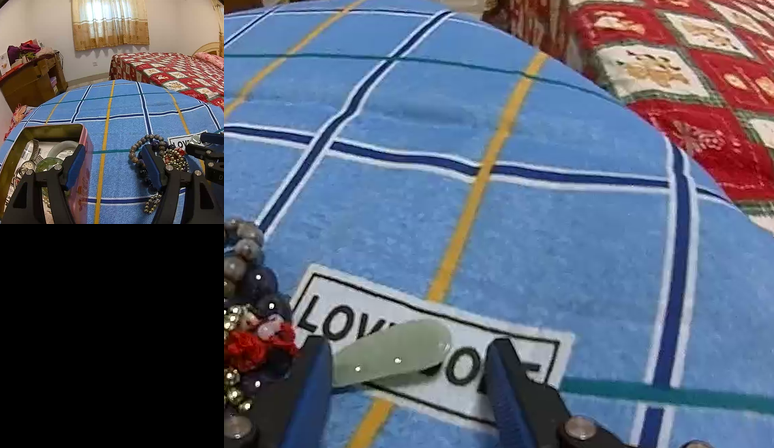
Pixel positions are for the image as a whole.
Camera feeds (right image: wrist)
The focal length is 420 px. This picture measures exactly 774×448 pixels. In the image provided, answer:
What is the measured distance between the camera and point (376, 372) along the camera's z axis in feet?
0.367

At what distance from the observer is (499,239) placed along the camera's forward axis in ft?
0.476

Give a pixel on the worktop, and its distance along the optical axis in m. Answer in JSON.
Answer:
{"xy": [553, 221], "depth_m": 0.147}

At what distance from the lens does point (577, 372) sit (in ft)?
0.364

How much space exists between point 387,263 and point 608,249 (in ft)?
0.248

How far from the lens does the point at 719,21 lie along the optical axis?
384mm

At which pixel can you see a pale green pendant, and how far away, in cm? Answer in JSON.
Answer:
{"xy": [394, 362], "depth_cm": 11.3}

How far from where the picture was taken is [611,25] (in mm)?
350

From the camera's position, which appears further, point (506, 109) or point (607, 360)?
point (506, 109)

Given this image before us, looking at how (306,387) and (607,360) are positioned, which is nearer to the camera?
(306,387)

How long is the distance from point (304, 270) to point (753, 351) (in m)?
0.153

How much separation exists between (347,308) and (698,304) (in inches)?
4.42

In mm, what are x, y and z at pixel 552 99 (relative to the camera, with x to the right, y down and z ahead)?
(28, -60, 198)

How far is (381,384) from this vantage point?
0.114 m

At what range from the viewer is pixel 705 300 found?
11.5 centimetres

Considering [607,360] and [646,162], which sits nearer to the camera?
[607,360]

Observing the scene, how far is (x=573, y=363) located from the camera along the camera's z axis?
4.44 inches

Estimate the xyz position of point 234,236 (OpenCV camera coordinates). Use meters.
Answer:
(-0.100, 0.004, 0.136)

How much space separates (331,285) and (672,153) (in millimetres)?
151
